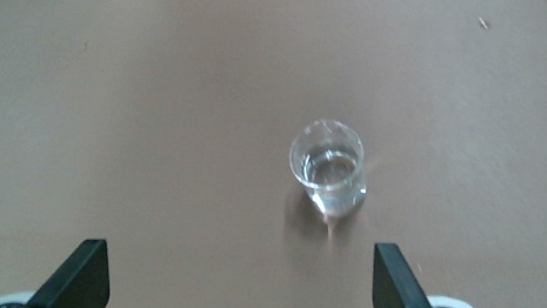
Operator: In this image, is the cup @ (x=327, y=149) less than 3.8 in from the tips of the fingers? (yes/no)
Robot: No.
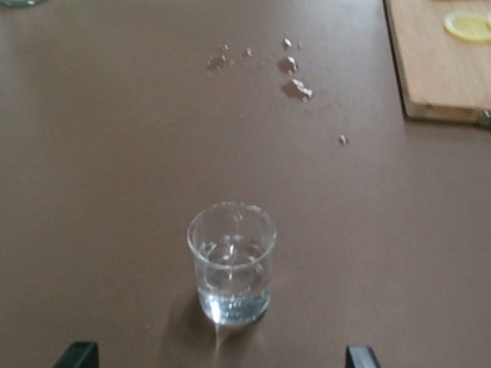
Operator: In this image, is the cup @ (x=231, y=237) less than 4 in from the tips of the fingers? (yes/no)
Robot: No.
